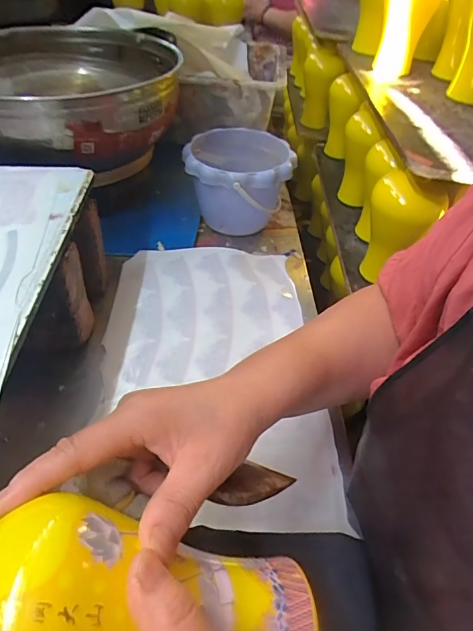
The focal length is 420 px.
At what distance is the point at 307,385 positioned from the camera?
0.296 metres

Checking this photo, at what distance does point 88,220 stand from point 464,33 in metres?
0.703

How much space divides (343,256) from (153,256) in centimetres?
34.2

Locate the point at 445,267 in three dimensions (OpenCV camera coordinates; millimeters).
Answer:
(132, -30, 269)

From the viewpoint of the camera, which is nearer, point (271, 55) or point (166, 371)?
point (166, 371)

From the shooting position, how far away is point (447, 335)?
25.3cm

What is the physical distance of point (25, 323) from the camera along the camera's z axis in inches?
12.87

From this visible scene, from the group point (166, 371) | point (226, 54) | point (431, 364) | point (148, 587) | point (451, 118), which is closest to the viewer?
point (148, 587)

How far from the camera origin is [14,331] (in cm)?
31.9

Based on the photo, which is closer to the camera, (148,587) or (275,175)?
(148,587)

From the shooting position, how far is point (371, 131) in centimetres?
74.9

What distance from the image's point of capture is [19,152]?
53.4 centimetres

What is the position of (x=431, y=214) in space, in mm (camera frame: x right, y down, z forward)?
(266, -138, 581)

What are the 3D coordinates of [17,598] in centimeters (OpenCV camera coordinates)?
(-8.2, 10.7, 16.0)

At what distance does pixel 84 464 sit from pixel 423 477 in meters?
0.183

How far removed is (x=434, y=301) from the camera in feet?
0.913

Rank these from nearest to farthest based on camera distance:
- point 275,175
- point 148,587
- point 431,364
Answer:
point 148,587
point 431,364
point 275,175

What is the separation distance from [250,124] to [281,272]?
1.202 feet

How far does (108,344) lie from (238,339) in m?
0.150

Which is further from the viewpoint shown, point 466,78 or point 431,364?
point 466,78

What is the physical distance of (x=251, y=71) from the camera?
3.061ft

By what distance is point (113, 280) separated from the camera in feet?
1.864

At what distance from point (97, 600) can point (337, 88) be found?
98.6cm
